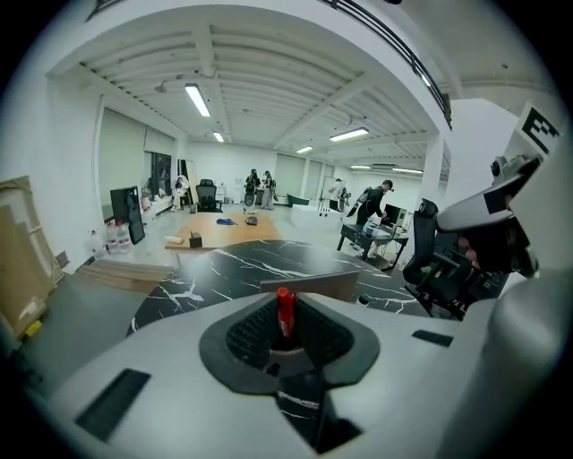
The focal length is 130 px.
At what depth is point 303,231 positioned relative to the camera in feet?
12.85

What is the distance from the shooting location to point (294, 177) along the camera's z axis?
546.2 cm

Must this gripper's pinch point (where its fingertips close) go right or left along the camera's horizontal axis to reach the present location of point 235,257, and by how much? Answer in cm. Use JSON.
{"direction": "left", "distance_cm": 19.2}

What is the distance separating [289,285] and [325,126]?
4.27m

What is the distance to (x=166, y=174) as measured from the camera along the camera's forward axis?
381.0cm

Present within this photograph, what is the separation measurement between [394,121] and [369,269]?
11.140 feet

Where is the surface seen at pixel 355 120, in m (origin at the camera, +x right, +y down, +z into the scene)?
(1.619, -2.485, 2.447)

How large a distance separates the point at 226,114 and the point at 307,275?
4.27 metres

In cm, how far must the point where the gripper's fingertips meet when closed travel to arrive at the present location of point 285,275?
33.8

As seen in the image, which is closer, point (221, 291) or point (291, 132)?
point (221, 291)

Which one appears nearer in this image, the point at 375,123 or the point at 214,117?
the point at 375,123

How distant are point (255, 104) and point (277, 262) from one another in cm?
348.0

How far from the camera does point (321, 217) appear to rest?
4.32m

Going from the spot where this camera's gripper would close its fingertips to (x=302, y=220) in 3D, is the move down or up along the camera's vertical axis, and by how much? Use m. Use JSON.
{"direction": "up", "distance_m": 0.294}

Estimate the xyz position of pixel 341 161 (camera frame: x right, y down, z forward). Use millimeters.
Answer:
(2402, -2854, 5278)

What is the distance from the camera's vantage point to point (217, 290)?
1.069 feet

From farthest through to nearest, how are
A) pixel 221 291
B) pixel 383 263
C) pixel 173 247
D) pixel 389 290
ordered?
1. pixel 383 263
2. pixel 173 247
3. pixel 389 290
4. pixel 221 291

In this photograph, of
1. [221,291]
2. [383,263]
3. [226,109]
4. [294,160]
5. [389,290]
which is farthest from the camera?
[294,160]

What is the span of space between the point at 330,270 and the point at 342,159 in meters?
6.16

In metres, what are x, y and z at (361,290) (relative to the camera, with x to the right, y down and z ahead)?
(0.253, 0.209, 0.398)

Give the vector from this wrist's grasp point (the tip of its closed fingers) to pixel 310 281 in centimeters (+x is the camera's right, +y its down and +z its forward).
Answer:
(2.6, 2.2, 7.0)

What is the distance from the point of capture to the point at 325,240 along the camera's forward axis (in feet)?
11.56

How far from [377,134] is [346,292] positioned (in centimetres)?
431.0

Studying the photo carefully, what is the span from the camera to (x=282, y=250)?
581 millimetres

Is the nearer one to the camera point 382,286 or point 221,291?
point 221,291

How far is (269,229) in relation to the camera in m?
1.55

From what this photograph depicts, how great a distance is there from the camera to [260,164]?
17.395ft
